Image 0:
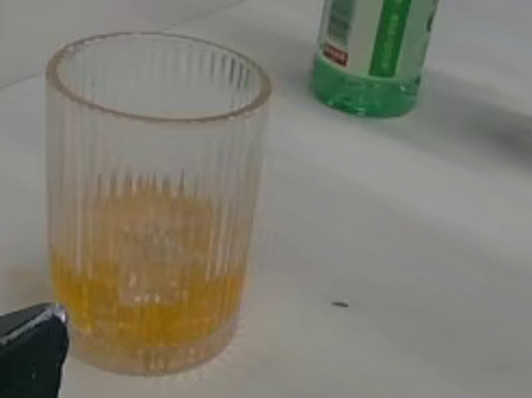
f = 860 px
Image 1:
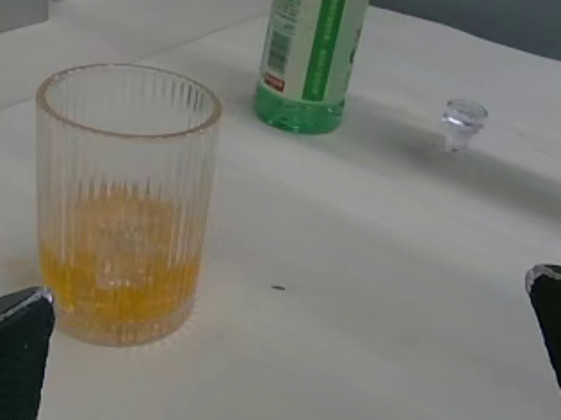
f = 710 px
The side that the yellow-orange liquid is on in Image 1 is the left.
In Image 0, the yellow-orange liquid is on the left.
